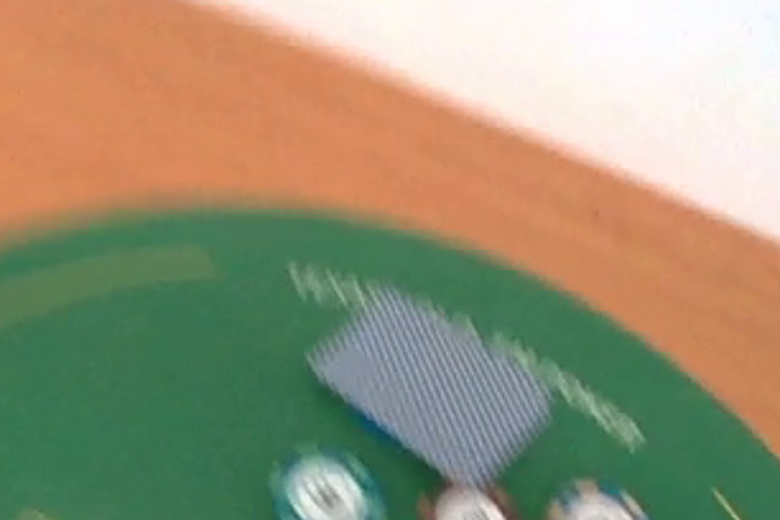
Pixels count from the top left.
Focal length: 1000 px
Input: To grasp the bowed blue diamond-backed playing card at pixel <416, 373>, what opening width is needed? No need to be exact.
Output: 9 centimetres
